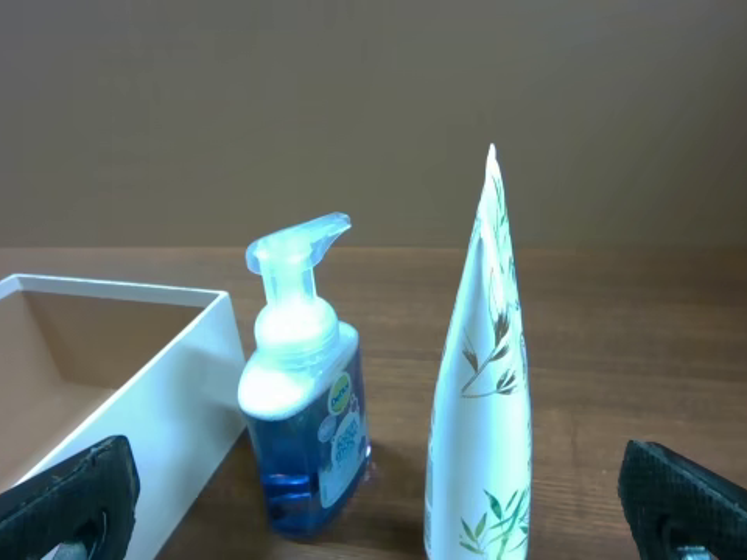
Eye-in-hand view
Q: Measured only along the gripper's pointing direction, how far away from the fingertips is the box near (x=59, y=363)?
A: About 26.5 cm, forward only.
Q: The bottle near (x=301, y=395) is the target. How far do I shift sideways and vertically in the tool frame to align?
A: It's 4.4 cm to the left and 8.1 cm down.
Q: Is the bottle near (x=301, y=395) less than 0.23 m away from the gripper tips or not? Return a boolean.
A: True
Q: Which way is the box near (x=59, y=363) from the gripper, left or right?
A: Left.
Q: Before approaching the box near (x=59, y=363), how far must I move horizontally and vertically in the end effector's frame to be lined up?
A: The in-plane displacement from the gripper axis to the box near (x=59, y=363) amounts to 27.0 cm to the left and 15.9 cm down.
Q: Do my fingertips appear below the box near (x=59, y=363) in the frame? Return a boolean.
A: True.
